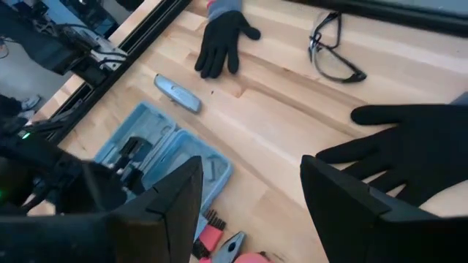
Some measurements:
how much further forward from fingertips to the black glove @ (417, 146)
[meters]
0.149 m.
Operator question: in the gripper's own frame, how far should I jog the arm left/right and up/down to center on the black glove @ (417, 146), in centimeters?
Right 20.0 cm, down 5.5 cm.
